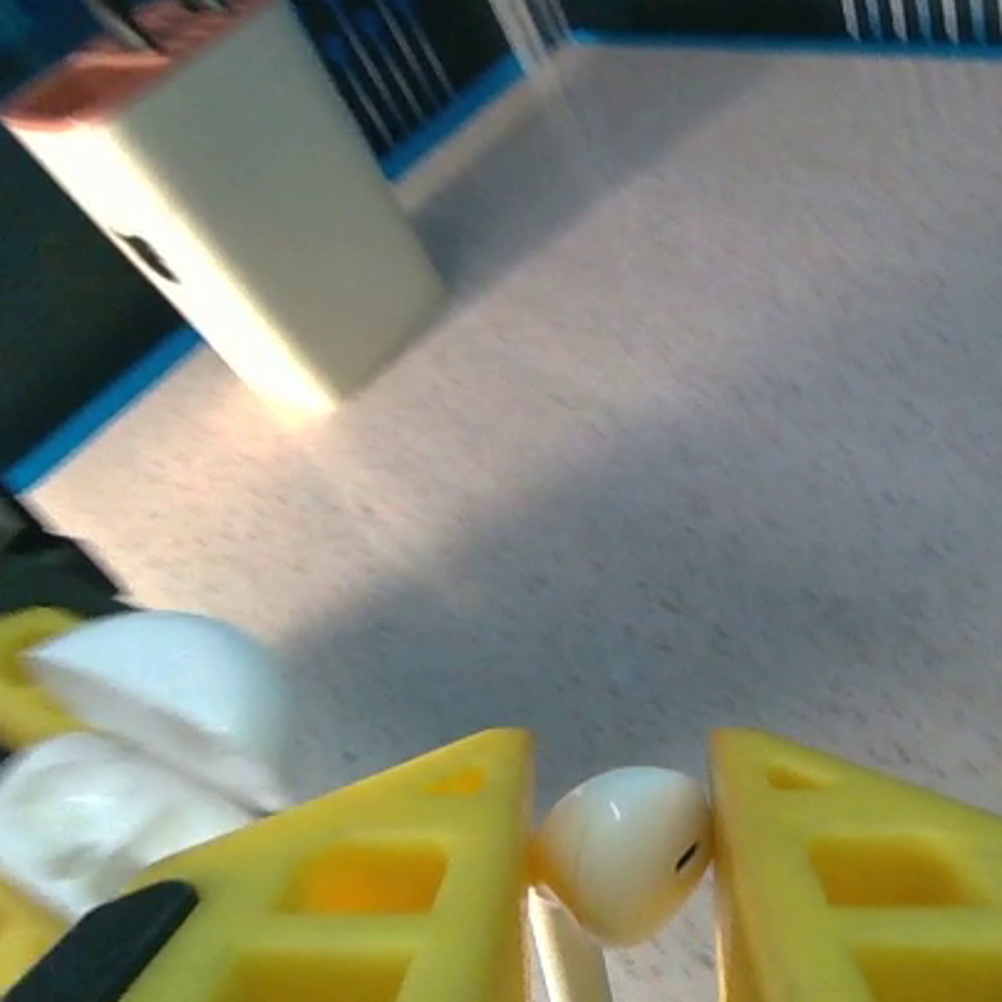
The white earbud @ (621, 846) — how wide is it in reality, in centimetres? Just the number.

1.6

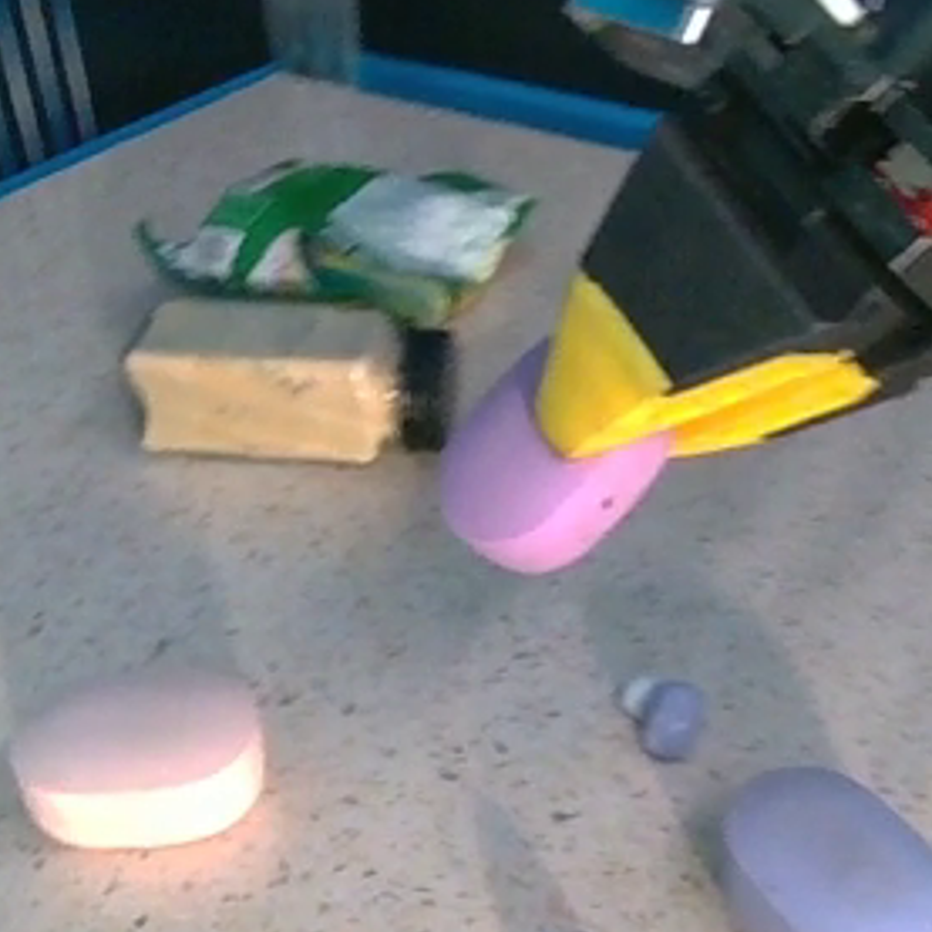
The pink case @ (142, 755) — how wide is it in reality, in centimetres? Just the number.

5.6

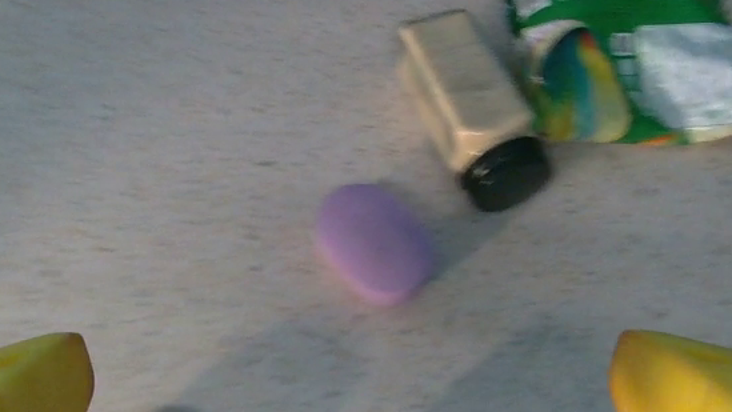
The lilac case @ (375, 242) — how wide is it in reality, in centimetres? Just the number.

6.0

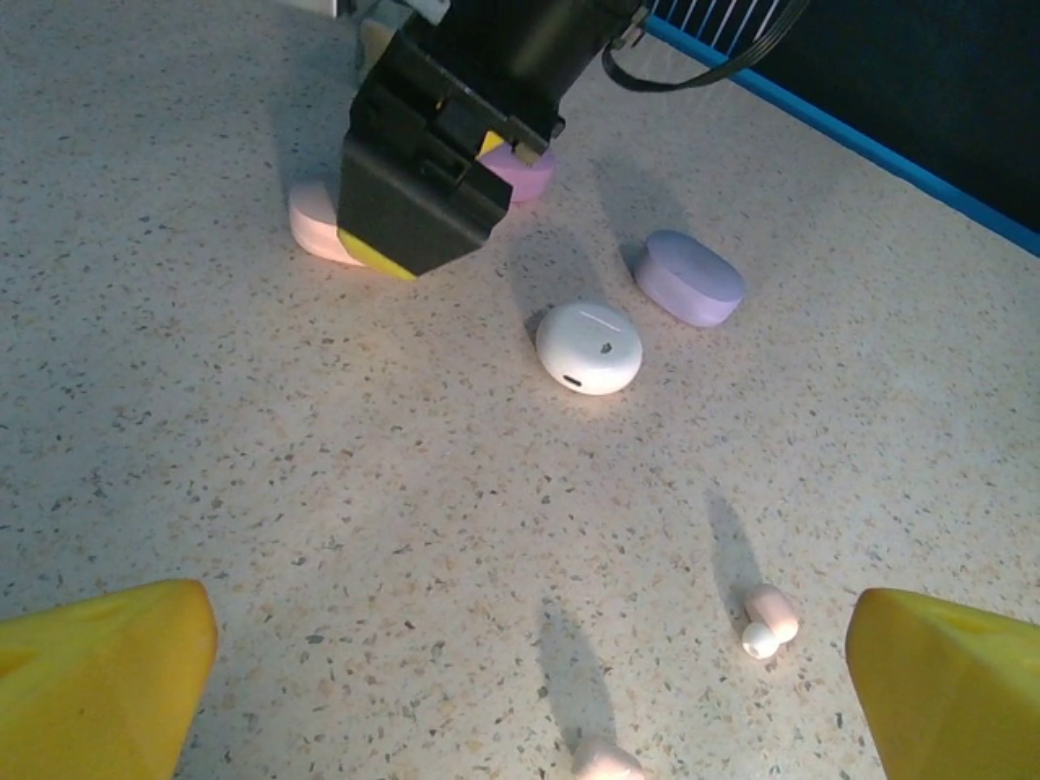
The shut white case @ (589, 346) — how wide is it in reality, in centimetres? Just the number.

4.9

